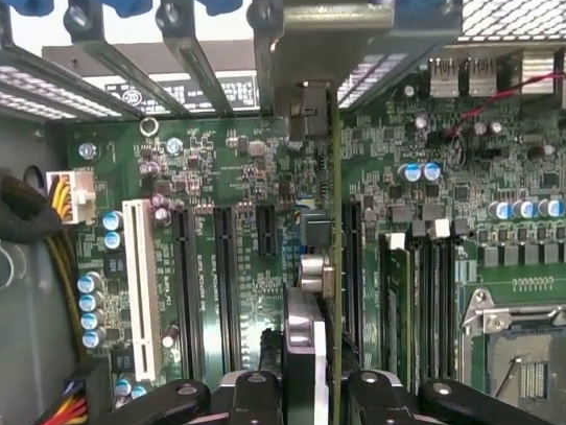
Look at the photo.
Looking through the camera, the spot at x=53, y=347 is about 0.188 m away.
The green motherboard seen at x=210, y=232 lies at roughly 0.203 m from the camera.
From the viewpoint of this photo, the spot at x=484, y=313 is 0.206 m away.
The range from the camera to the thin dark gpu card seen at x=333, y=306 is 0.122 m.
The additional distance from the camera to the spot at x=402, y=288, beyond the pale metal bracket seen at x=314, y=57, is 0.078 m.
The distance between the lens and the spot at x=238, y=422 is 0.083 m.
